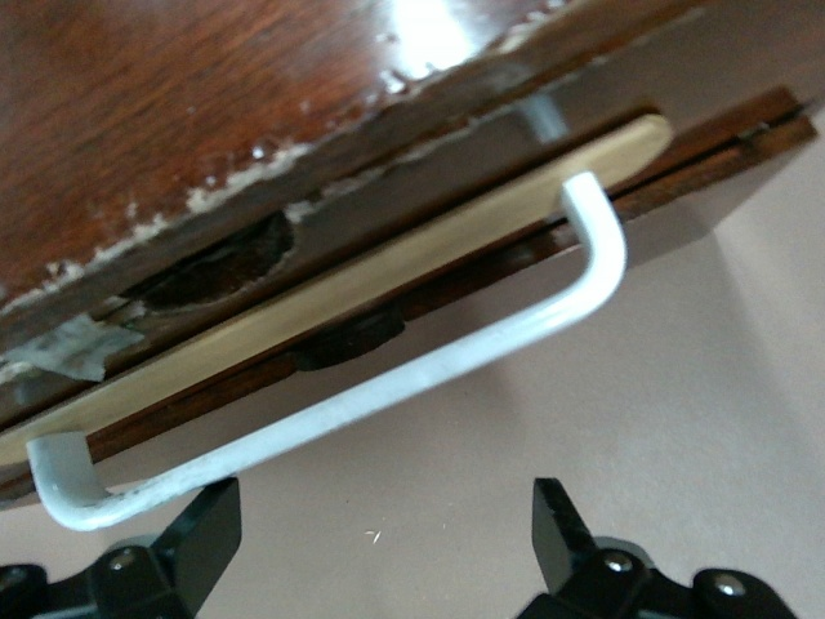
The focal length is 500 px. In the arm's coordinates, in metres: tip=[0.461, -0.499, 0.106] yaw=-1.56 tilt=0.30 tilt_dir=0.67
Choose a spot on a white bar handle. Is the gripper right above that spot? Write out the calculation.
White bar handle: pixel (72, 493)
Where the gripper would land: (438, 457)
Gap right in the picture ≈ -0.062 m
Gap up in the picture ≈ 0.014 m, after correcting for the viewing angle (in raw pixels, the point is below the landing spot)
Picture right, in the arm's axes = (cos(yaw), sin(yaw)) = (cos(-1.56), sin(-1.56)) = (0.011, -1.000)
Picture up, in the arm's axes = (-sin(yaw), cos(yaw)) = (1.000, 0.011)
Move = gap right · picture right + gap up · picture up = -0.062 · (0.011, -1.000) + 0.014 · (1.000, 0.011) = (0.013, 0.062) m
Goal = tip + move = (0.461, -0.499) + (0.013, 0.062) = (0.474, -0.437) m
Length of the move = √(0.013² + 0.062²) = 0.063 m
Lined up (within 0.02 m)? 0.063 ≥ 0.02, so no
